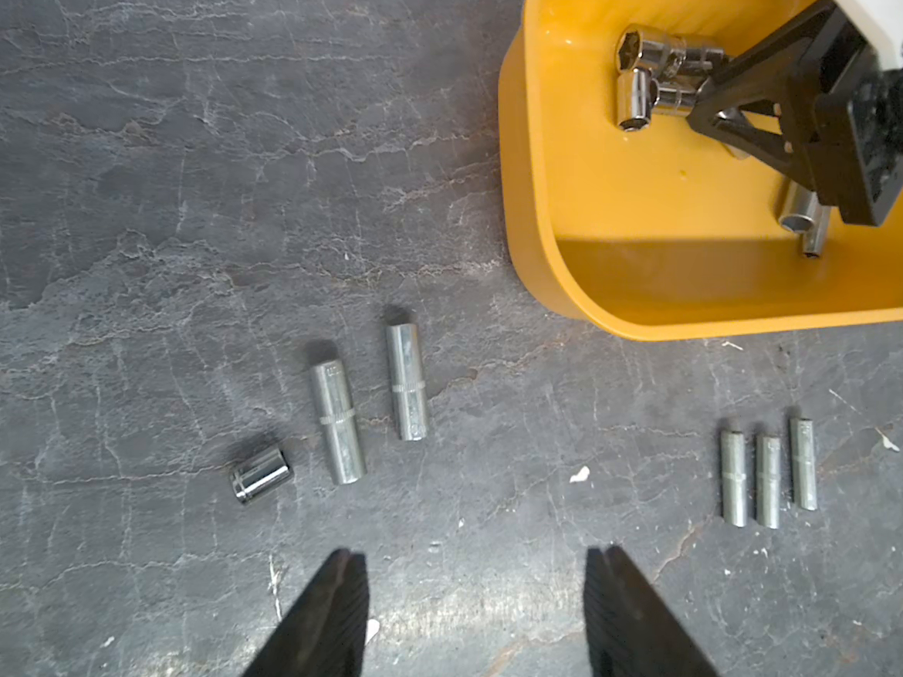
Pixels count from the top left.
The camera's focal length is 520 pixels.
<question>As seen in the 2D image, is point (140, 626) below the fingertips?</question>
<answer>Yes.</answer>
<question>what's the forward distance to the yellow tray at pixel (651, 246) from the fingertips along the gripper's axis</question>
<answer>The along-axis distance from the fingertips to the yellow tray at pixel (651, 246) works out to 0.197 meters.</answer>
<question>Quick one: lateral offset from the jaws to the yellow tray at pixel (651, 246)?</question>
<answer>Lining my fingers up with the yellow tray at pixel (651, 246) takes a sideways move of 0.097 meters right.</answer>
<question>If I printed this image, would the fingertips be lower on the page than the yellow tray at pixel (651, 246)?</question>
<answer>Yes.</answer>
